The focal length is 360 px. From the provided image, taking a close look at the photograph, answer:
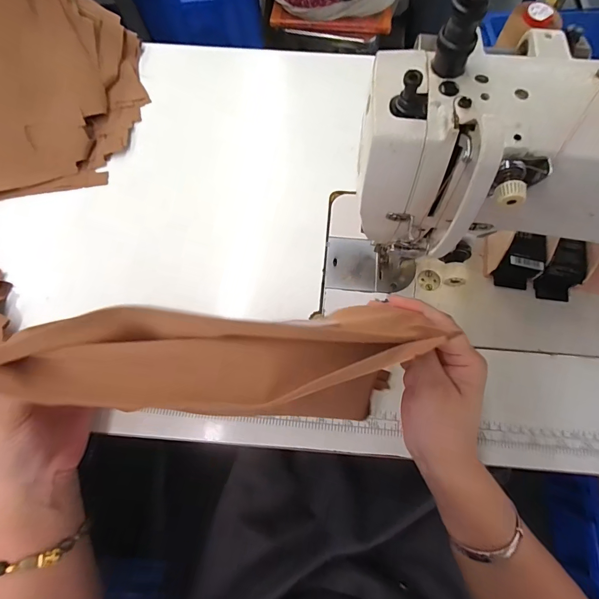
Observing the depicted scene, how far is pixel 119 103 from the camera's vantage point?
1.620 feet

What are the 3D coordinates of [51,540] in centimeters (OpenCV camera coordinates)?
(-19.9, 19.5, 30.7)

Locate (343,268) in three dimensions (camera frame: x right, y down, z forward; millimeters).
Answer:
(52, -36, 404)

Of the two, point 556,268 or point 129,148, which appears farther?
point 129,148

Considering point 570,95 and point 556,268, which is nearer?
point 570,95

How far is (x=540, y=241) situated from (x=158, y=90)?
1.715 feet

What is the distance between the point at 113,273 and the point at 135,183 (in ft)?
0.39

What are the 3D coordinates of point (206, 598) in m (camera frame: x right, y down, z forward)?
(-0.093, 0.305, 0.377)

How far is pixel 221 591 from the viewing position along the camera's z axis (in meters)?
0.38

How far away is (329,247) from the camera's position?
411 millimetres

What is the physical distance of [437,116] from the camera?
0.19 metres

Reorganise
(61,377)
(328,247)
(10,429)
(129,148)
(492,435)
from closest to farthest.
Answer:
(61,377) → (10,429) → (492,435) → (328,247) → (129,148)

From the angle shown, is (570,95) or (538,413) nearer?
(570,95)

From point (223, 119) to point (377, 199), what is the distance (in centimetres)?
37.0

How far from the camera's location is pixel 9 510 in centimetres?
29.4

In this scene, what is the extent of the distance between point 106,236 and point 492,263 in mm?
436

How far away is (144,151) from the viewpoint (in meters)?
0.48

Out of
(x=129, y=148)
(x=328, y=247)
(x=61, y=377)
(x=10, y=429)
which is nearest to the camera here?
(x=61, y=377)

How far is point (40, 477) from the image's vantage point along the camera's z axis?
11.84 inches

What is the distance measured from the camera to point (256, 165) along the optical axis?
499 millimetres

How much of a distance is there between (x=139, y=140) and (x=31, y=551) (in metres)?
0.44

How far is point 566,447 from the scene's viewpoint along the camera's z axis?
0.33 m

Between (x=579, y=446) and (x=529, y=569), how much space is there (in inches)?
4.79
